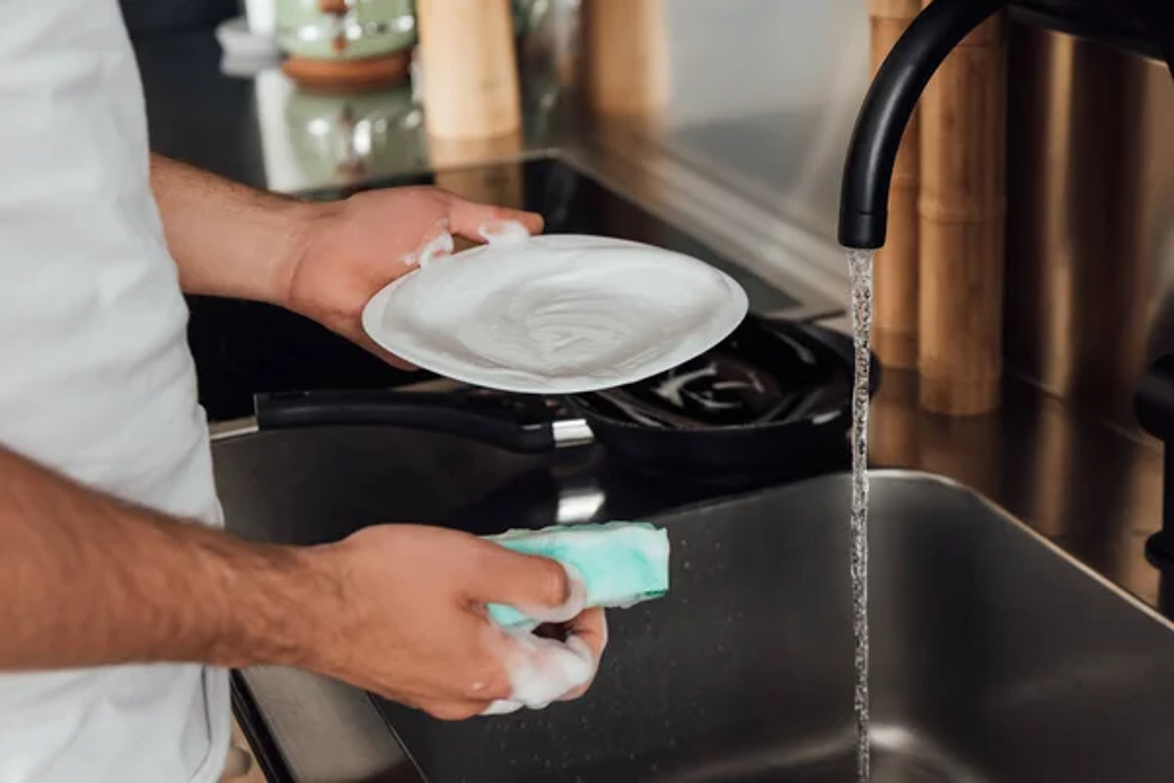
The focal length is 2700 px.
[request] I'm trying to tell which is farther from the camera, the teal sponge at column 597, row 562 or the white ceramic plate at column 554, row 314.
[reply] The white ceramic plate
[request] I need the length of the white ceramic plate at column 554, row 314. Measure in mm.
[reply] 201 millimeters
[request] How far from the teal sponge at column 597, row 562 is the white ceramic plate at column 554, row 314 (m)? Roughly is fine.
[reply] 0.23 meters
